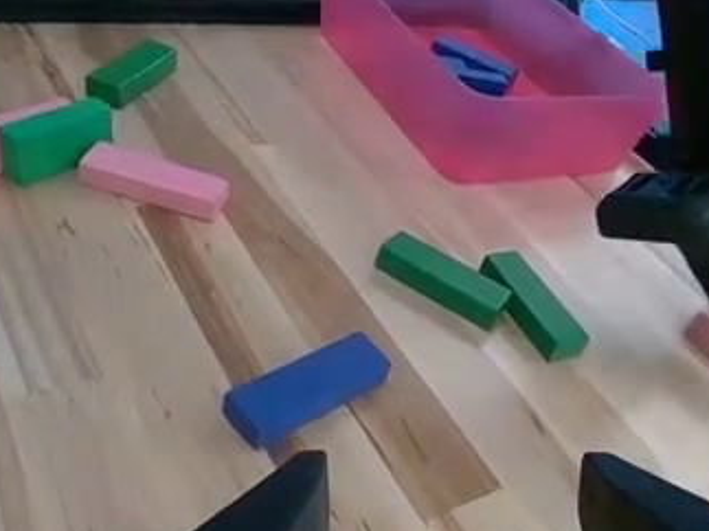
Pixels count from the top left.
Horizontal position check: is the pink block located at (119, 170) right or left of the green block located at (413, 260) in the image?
left

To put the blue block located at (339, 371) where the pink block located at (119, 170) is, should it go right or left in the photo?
left

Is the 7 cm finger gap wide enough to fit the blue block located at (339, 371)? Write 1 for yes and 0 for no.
1

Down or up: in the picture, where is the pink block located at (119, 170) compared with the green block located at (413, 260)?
up

